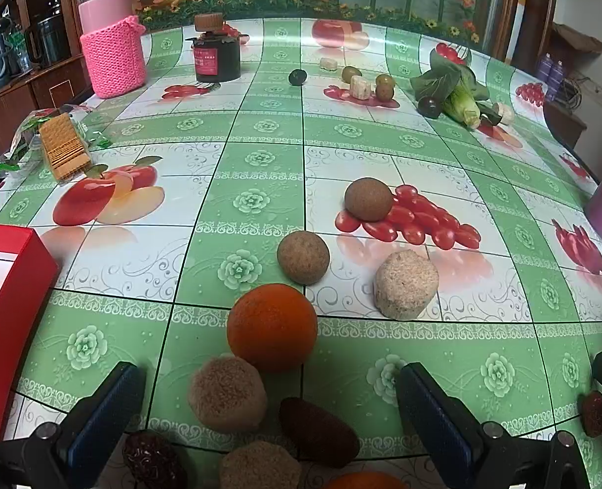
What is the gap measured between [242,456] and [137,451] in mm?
35

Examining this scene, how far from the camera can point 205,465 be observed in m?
0.08

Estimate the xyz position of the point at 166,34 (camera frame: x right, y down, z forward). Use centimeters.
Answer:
(-21.4, -36.9, 39.3)

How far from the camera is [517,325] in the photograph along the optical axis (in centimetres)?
13.2

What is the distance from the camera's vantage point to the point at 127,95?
12.15 inches

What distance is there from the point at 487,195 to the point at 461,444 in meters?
0.20

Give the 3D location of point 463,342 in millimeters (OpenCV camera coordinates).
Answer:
(78, 43, 124)

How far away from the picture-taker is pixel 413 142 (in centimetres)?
24.7

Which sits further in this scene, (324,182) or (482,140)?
(482,140)

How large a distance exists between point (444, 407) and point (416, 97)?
364mm

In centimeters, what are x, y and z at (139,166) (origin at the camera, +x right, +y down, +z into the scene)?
(-11.5, -5.9, 19.4)

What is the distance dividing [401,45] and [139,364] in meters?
0.54

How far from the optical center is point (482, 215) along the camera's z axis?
0.618 ft

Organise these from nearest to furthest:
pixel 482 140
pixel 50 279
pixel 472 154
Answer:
1. pixel 50 279
2. pixel 472 154
3. pixel 482 140

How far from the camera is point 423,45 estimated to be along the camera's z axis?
39.8 centimetres

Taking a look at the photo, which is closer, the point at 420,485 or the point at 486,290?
the point at 420,485

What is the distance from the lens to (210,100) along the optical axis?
278mm

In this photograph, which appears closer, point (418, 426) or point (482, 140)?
point (418, 426)

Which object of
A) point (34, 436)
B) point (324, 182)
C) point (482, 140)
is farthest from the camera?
point (482, 140)

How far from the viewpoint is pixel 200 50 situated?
29.4cm

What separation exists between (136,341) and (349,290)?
0.10 meters

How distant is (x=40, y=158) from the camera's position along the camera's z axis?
21.0cm

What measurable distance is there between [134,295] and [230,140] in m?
0.14
